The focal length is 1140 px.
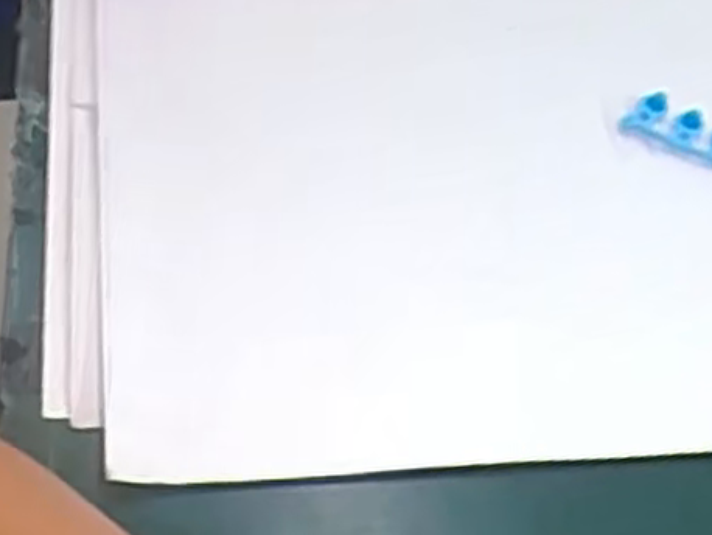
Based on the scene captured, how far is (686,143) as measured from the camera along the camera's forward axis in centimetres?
56.3

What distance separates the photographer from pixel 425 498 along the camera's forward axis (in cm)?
42.0

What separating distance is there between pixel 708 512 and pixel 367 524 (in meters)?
0.129

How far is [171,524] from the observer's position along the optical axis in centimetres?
40.6

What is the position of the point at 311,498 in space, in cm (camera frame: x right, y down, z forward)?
(-1.6, 8.4, 41.6)

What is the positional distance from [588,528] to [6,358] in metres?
0.231

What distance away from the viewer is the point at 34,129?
1.659ft

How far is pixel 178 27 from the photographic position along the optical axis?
1.365 meters

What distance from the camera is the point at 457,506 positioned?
16.54 inches

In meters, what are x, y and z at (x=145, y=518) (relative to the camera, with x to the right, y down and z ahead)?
(-0.076, 0.091, 0.407)

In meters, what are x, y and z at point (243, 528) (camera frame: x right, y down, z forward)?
(-0.041, 0.094, 0.409)

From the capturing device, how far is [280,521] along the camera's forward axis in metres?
0.411

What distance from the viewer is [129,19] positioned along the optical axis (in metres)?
1.369

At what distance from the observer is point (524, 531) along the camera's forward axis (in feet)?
1.374
